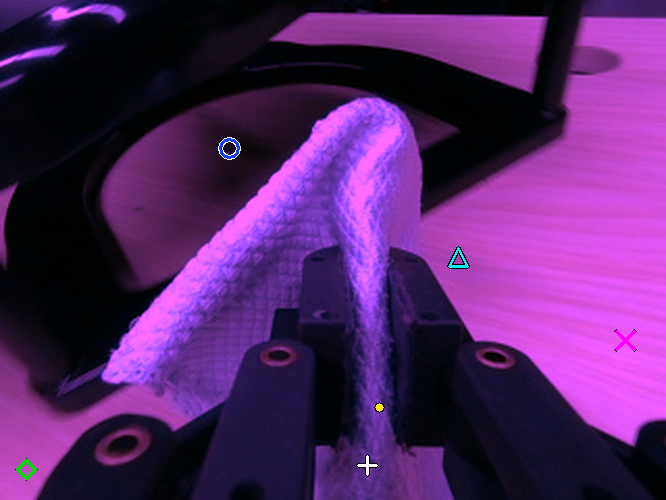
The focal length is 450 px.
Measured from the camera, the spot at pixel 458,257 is 7.3 inches away.
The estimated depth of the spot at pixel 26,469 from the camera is 5.5 inches.
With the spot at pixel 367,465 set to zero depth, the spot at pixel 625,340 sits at 3.0 inches.
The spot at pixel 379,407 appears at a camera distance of 3.1 inches.
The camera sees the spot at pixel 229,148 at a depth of 10.6 inches.
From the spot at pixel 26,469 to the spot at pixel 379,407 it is 5.1 inches.
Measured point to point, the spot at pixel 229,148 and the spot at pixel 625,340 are 8.6 inches apart.
